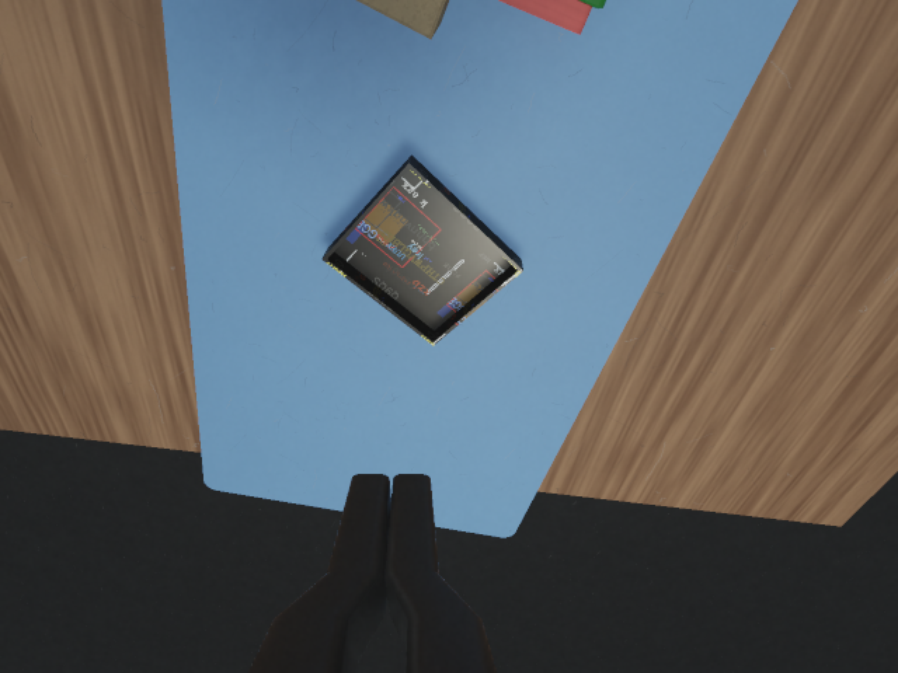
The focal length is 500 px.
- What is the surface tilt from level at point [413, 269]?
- 0 deg
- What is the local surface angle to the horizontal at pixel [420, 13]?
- 0 deg
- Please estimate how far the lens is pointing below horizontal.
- 54 deg
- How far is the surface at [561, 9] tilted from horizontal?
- 0 deg
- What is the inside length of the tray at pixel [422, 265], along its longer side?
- 64 millimetres
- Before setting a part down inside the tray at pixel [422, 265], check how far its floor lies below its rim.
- 10 millimetres
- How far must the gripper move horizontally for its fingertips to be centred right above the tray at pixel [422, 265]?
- 3 millimetres
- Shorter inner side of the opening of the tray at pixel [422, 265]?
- 56 millimetres
